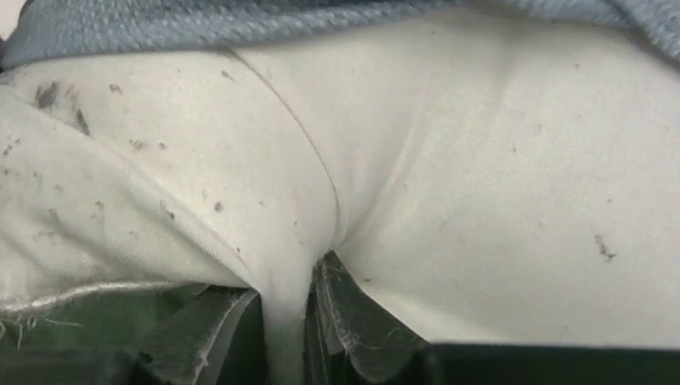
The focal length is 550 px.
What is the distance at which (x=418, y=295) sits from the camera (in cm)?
14.5

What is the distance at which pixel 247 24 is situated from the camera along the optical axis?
11.4cm

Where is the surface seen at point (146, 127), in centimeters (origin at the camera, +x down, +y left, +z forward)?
(-1.2, 3.7, 10.1)

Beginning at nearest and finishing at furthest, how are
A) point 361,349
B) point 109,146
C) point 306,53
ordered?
point 361,349 → point 109,146 → point 306,53

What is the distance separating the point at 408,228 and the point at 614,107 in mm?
63

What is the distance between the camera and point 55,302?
0.103 m

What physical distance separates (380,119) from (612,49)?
0.226 ft

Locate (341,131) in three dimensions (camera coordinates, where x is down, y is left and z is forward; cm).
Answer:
(-1.4, 0.0, 12.6)

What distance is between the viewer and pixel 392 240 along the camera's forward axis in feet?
0.463

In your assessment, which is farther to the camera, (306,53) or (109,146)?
(306,53)

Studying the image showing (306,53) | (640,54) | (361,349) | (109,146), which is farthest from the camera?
(640,54)

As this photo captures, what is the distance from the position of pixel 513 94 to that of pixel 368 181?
4.6 cm

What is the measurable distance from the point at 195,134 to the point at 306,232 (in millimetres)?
31

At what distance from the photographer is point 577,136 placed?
0.144 meters

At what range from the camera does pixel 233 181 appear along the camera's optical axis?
4.15 inches

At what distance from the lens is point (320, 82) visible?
0.123m

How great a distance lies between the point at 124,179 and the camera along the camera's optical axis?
0.096 meters

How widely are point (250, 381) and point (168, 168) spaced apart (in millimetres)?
41

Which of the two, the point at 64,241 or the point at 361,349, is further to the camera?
the point at 64,241

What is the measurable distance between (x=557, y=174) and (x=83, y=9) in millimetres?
117

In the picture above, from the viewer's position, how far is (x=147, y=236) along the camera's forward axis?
3.87 inches

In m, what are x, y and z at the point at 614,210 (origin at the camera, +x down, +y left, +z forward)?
(0.004, -0.068, 0.140)

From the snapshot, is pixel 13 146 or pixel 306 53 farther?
pixel 306 53
